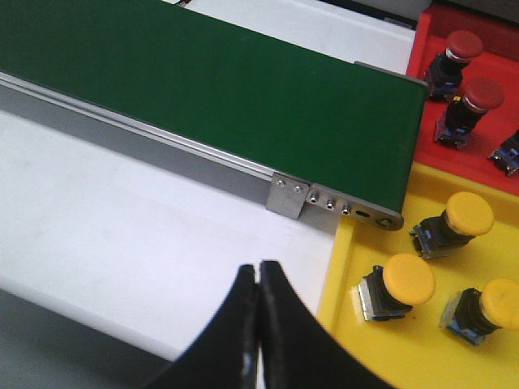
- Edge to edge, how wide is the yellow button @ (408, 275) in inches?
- around 1.5 in
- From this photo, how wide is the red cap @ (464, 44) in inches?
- around 1.4 in
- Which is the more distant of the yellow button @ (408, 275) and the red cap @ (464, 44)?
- the red cap
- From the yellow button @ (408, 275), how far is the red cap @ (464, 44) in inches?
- around 10.6 in
